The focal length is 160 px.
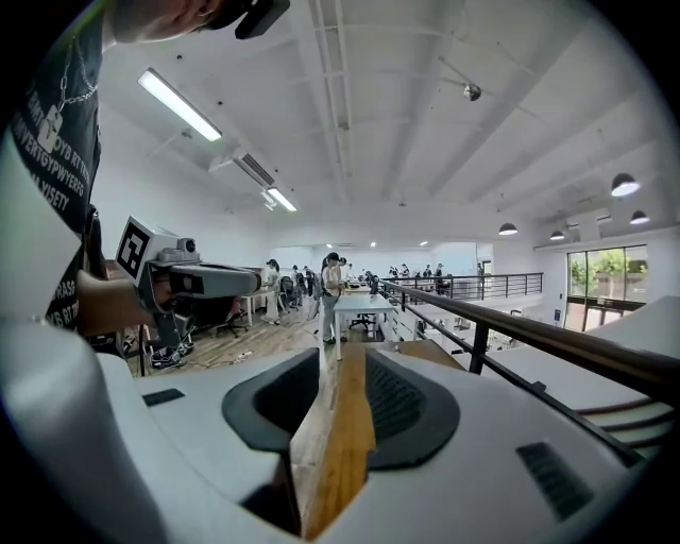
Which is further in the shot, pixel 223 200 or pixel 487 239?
pixel 487 239

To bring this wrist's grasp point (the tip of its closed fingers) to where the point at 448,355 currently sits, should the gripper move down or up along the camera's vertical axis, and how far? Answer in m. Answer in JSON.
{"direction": "down", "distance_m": 0.414}

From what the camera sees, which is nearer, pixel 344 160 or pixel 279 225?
pixel 344 160

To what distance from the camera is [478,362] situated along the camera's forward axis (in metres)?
0.600

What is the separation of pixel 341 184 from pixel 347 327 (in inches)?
138.93

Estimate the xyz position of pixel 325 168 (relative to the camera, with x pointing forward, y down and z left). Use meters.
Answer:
(3.278, -2.348, 0.370)

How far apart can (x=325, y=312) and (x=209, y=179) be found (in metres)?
3.797

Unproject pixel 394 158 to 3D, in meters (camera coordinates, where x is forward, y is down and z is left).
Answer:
(3.056, -2.515, -1.180)

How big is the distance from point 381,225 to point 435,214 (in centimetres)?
186.3

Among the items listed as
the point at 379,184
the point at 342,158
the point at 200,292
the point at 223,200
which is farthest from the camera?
the point at 379,184

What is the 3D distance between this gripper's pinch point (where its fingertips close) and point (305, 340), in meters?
3.149

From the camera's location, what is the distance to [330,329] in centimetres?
287.9

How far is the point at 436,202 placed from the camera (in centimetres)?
464.8

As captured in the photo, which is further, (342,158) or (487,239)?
(487,239)

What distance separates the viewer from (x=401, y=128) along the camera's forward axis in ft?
7.208

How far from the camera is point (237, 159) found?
184.2 cm

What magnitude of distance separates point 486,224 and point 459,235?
4.068ft

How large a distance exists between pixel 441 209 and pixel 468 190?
1.057 m

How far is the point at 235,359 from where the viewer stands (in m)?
1.961

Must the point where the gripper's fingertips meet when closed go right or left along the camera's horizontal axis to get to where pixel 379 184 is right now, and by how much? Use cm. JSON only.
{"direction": "right", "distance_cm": 107.4}

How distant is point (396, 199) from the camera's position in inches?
189.50

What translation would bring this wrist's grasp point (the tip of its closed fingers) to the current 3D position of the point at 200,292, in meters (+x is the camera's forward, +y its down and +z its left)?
(0.039, -0.029, 0.153)

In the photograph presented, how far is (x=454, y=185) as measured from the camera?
3808 mm

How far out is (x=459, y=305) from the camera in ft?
2.579

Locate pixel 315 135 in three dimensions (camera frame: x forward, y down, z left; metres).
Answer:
(2.288, -2.376, 0.469)

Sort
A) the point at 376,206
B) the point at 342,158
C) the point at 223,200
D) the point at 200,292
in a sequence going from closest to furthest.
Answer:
the point at 200,292 < the point at 342,158 < the point at 223,200 < the point at 376,206

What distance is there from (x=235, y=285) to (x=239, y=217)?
5.047 meters
